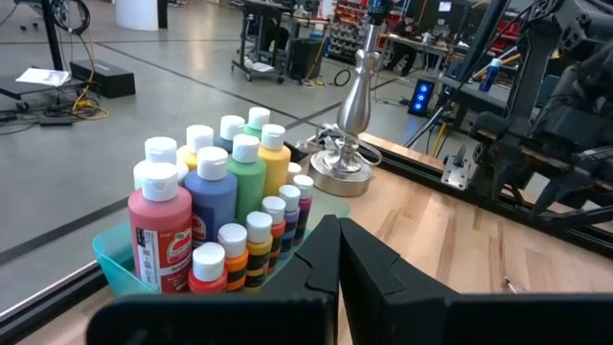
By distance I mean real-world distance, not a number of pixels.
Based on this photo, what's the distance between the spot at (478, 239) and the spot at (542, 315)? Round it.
Roughly 59 cm.
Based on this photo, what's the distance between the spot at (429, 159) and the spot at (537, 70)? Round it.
Roughly 31 cm.
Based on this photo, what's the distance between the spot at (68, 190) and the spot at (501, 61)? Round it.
Roughly 217 cm.
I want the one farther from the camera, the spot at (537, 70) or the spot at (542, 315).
The spot at (537, 70) lies farther out.
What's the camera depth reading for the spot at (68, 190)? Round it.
It's about 174 cm away.
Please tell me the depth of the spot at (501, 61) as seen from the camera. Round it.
The depth is 100 cm.
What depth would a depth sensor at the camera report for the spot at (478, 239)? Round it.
Roughly 55 cm.
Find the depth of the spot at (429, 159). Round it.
Roughly 82 cm from the viewpoint.
